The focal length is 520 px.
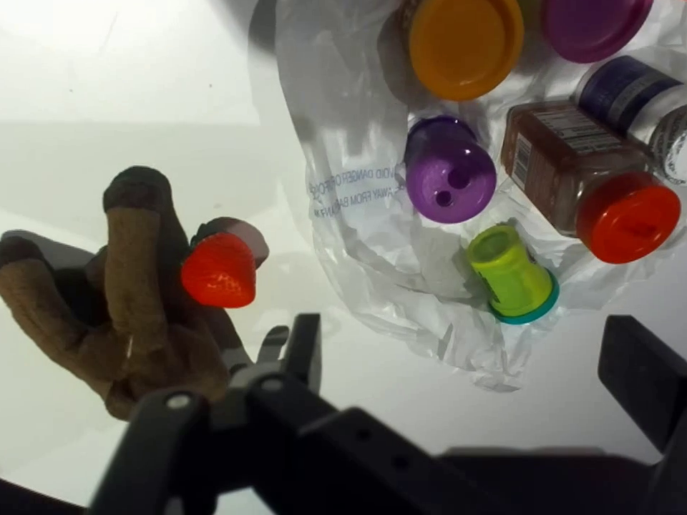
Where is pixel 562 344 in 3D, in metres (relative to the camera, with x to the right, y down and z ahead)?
(0.200, 0.080, 0.473)

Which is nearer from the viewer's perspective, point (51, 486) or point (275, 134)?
point (275, 134)

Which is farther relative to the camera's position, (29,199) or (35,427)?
(35,427)

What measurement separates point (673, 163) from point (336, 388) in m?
0.303

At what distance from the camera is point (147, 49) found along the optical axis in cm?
26.0

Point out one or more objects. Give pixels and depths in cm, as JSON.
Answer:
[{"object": "red strawberry", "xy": [219, 272], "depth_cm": 30.2}, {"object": "small white bottle", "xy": [663, 119], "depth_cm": 24.8}, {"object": "white plastic bag", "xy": [405, 286], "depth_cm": 29.9}, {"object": "yellow-green cup", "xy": [512, 276], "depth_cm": 33.9}, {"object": "red-lidded brown jar", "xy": [570, 170], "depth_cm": 25.0}, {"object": "counter", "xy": [391, 379], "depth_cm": 45.5}]

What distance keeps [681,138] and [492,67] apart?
95 millimetres

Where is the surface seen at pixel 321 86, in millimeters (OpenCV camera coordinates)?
(-10, -77, 236)

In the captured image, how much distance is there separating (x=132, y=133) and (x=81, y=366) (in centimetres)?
12.6

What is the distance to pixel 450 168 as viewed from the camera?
258 mm

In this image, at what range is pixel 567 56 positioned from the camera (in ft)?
0.782

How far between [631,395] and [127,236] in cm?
24.1

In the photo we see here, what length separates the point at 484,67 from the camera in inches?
9.21

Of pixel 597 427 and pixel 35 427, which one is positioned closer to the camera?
pixel 35 427

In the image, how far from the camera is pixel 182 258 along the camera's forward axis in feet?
1.098

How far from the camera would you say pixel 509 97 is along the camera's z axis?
11.74 inches

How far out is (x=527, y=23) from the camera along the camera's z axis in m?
0.266

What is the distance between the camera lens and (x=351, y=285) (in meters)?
0.326
